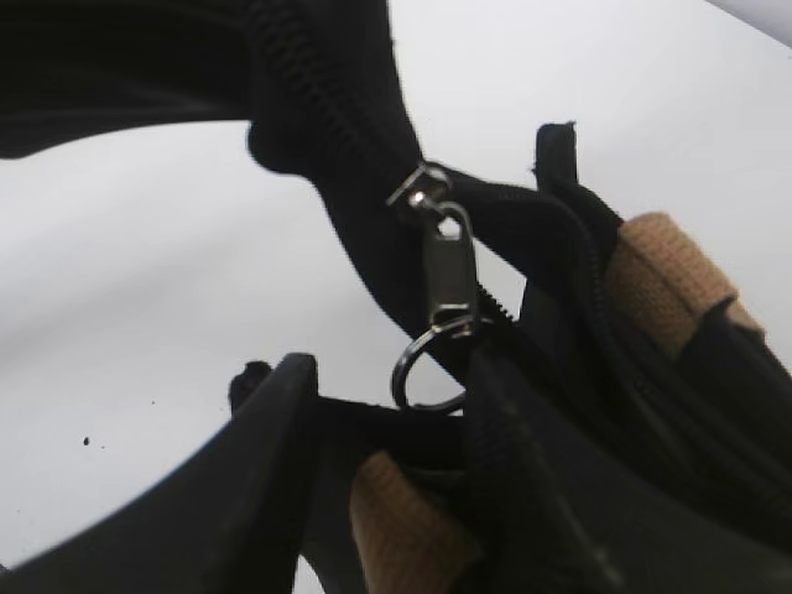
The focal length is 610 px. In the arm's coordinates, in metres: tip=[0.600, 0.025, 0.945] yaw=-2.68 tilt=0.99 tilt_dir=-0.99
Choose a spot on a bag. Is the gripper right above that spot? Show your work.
Bag: at (639, 506)
Spot straight below the gripper: (461, 539)
Gap right in the picture: about 0.035 m
Gap up in the picture: about -0.029 m (measured parallel to the ground, though from here the point appears above the landing spot)
Picture right, in the arm's axes = (cos(yaw), sin(yaw)) = (cos(-2.68), sin(-2.68)) = (-0.895, -0.445)
Picture up, in the arm's axes = (-sin(yaw), cos(yaw)) = (0.445, -0.895)
Move = gap right * picture right + gap up * picture up = 0.035 * (-0.895, -0.445) + (-0.029) * (0.445, -0.895) = (-0.044, 0.010) m
New position = tip + move = (0.600, 0.025) + (-0.044, 0.010) = (0.556, 0.035) m
Length of the move = sqrt((-0.044)^2 + 0.010^2) = 0.045 m
Lined up (within 0.02 m)? 0.045 >= 0.02, so no
